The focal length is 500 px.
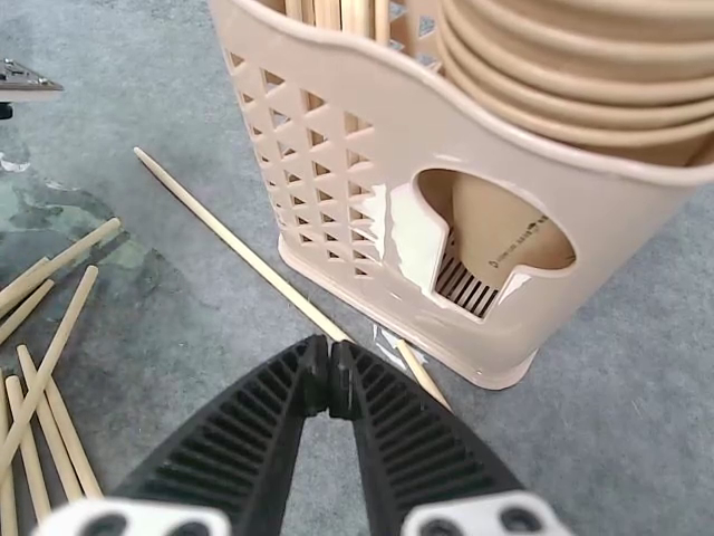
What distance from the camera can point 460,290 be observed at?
0.637ft

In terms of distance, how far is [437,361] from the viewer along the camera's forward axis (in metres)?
0.246

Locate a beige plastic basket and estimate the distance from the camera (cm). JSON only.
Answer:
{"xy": [368, 156], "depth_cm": 15.0}

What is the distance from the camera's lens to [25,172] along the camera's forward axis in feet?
0.988

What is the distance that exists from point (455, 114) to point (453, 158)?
1.4 centimetres

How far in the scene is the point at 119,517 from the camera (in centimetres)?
7.0

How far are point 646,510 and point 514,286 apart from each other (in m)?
0.134

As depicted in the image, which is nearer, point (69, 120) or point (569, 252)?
point (569, 252)

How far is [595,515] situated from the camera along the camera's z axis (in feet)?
0.703

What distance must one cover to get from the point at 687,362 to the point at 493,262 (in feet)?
0.487

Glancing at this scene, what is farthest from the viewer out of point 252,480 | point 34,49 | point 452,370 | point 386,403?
point 34,49

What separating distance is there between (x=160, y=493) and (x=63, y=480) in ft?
0.591

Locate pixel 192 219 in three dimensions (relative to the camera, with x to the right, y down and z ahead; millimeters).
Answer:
(-100, -28, 286)

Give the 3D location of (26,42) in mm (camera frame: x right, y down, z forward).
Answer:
(-245, -162, 358)

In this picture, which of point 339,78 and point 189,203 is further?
point 189,203

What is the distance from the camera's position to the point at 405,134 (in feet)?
0.431

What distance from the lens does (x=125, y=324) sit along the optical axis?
10.04 inches

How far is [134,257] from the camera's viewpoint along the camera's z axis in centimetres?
27.4
